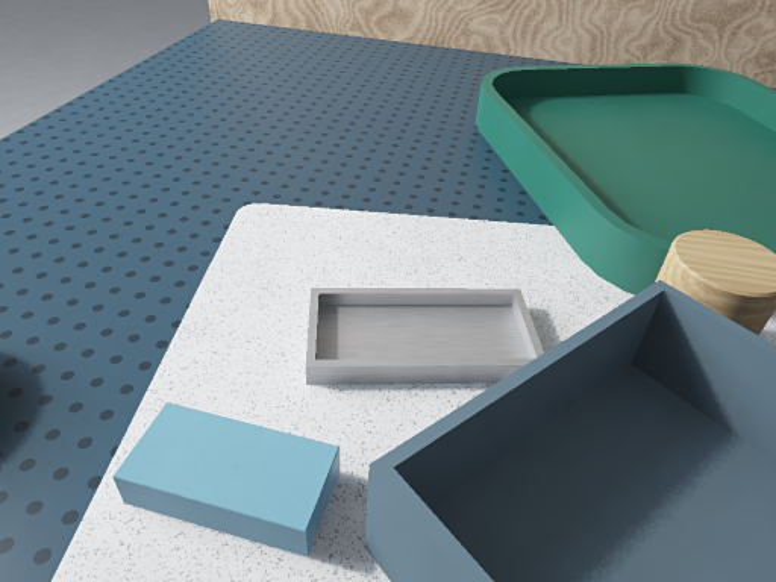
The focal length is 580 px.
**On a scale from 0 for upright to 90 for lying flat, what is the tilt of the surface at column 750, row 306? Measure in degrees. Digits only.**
0

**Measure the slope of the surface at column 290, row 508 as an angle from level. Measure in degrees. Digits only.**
0

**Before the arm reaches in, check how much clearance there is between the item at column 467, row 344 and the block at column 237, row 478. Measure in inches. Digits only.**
1.6

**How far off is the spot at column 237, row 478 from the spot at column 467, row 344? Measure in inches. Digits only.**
5.2

